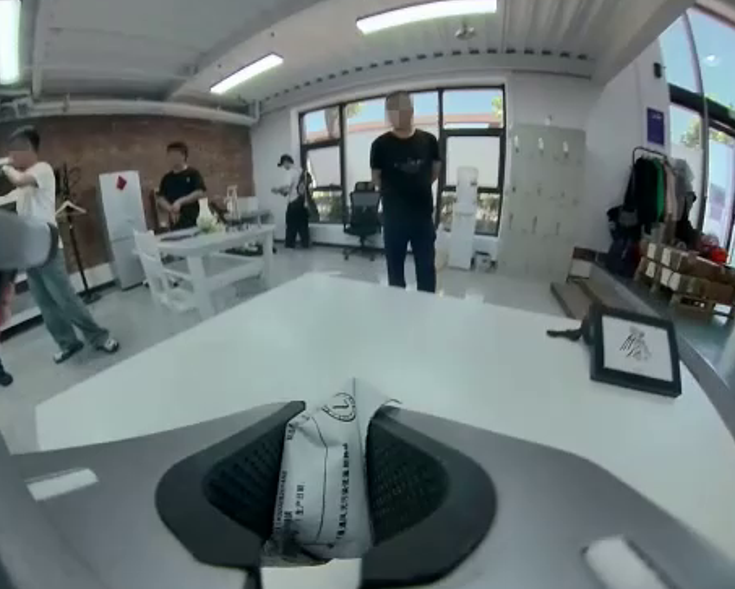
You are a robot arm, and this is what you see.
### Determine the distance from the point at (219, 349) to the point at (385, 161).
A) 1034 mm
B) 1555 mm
B

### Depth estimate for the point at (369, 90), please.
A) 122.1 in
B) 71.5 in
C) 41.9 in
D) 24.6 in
A

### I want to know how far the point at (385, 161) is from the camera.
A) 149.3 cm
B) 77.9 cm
A

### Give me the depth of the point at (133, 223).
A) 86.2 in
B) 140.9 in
A

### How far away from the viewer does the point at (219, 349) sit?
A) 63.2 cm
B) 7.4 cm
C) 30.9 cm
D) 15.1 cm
C

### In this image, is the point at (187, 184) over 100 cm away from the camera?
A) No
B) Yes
B

